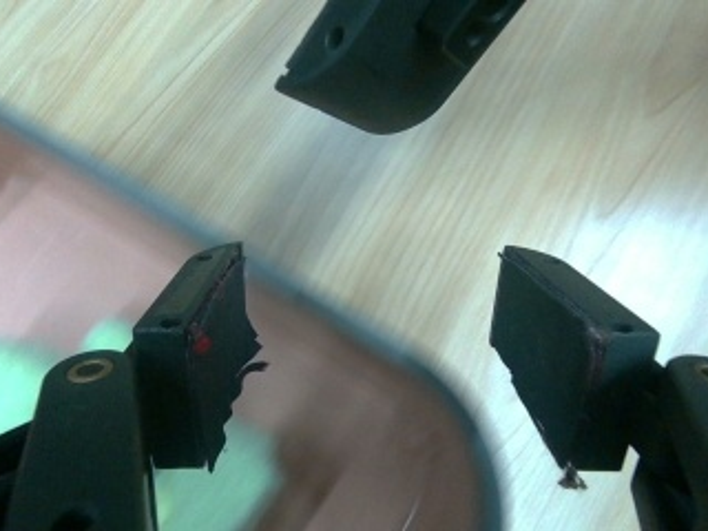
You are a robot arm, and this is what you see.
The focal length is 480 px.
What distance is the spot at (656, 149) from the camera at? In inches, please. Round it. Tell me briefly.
I'd estimate 9 inches.
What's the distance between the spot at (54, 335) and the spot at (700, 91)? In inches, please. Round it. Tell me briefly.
Roughly 12 inches.
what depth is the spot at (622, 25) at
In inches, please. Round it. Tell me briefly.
Its depth is about 10 inches.
